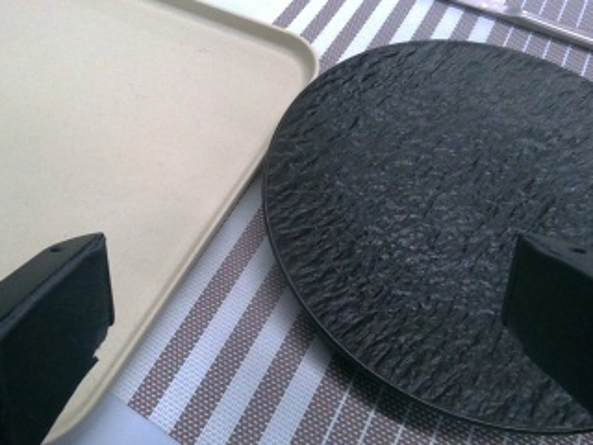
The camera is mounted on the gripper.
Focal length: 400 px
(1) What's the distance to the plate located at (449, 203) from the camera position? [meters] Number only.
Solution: 0.209
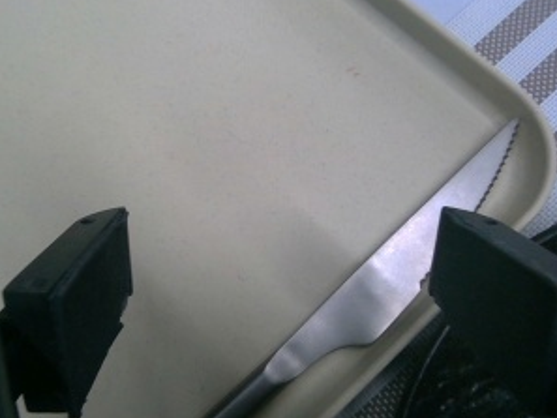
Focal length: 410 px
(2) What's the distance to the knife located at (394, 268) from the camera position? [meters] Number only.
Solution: 0.150
